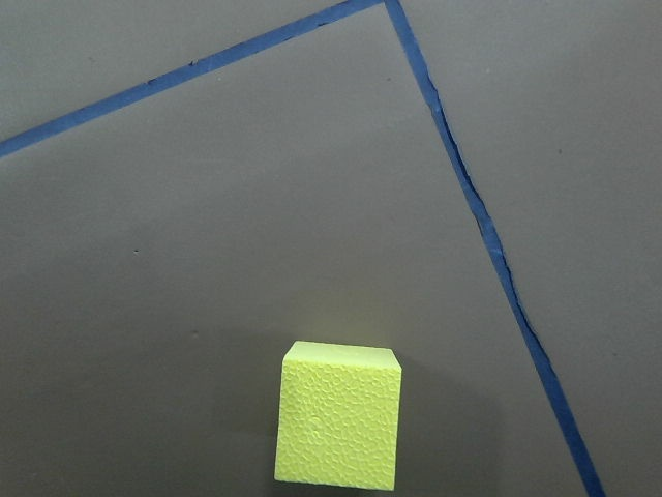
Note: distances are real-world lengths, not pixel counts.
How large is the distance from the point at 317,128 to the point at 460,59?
0.333 feet

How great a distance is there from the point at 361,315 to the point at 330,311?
0.02 m

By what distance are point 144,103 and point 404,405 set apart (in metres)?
0.25

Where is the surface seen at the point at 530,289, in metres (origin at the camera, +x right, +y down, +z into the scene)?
(0.123, 0.024, 0.298)

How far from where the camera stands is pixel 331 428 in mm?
238

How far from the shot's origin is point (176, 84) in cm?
31.1

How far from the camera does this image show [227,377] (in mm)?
303

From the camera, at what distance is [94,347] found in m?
0.31

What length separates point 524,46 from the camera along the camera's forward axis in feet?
1.00

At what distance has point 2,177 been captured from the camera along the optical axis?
1.027ft

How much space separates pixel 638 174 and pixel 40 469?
421 mm

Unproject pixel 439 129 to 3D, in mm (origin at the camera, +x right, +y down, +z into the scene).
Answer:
(68, -77, 305)

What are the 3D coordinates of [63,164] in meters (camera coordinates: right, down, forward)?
(-0.174, -0.057, 0.312)

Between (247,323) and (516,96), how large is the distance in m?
0.22

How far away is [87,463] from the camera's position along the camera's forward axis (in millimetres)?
304

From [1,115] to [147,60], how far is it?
0.10m

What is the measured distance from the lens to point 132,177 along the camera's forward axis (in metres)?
0.31

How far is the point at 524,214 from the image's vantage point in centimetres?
30.1
